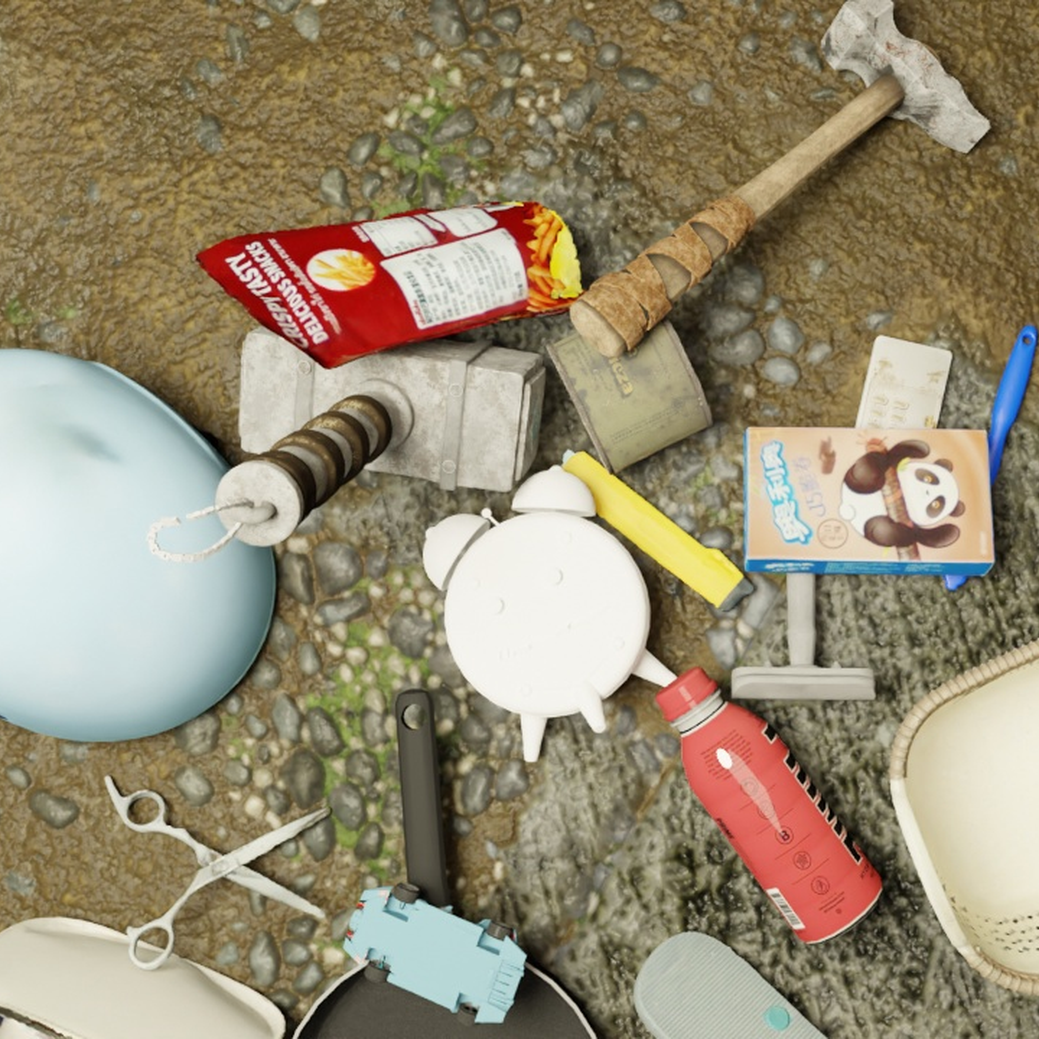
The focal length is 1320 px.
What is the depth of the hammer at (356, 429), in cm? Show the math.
Edges: (147, 529), (537, 449)
Physical size across the view ≈ 21.4 cm
Apparent size = √((537 - 147)² + (529 - 449)²) = 398 px
Distance from the camera = focal length · physical size / apparent size = 1320 · 21.4 / 398 = 71.0 cm
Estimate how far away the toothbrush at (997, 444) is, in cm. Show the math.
Edges: (1030, 324), (954, 590)
Physical size across the view ≈ 17.9 cm
Apparent size = √((1030 - 954)² + (590 - 324)²) = 277 px
Distance from the camera = focal length · physical size / apparent size = 1320 · 17.9 / 277 = 85.3 cm
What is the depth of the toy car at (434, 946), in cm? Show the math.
Edges: (352, 913), (518, 987)
Physical size across the view ≈ 10.7 cm
Apparent size = √((518 - 352)² + (987 - 913)²) = 182 px
Distance from the camera = focal length · physical size / apparent size = 1320 · 10.7 / 182 = 77.6 cm
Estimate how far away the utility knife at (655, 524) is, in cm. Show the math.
Edges: (562, 458), (742, 598)
Physical size across the view ≈ 14.7 cm
Apparent size = √((742 - 562)² + (598 - 458)²) = 228 px
Distance from the camera = focal length · physical size / apparent size = 1320 · 14.7 / 228 = 85.1 cm
